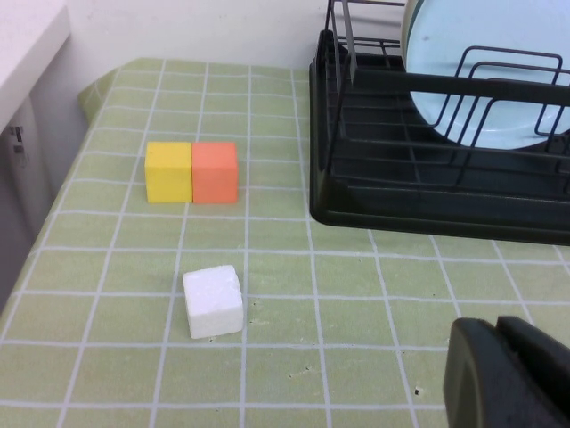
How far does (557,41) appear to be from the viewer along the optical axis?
488 mm

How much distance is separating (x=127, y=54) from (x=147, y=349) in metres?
0.45

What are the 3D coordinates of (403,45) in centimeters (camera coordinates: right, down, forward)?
(11.0, -16.0, 48.9)

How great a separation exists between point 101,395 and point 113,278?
0.09m

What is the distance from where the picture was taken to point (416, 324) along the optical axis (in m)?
0.37

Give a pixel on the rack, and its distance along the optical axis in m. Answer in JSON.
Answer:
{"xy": [402, 196], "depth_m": 0.436}

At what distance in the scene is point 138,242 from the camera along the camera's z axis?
0.41 meters

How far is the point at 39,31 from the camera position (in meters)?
0.59

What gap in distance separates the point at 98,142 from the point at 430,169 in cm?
31.1

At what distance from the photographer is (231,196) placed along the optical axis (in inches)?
17.87

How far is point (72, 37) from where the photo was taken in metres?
0.66

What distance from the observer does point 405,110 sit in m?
0.58

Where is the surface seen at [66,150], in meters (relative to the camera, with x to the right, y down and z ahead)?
(-0.302, -0.100, 0.761)

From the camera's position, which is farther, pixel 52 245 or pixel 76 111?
pixel 76 111

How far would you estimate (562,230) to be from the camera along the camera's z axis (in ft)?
1.44

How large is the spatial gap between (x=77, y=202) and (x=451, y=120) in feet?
1.12

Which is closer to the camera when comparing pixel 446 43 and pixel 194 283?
pixel 194 283

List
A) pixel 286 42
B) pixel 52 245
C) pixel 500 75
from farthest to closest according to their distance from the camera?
1. pixel 286 42
2. pixel 500 75
3. pixel 52 245
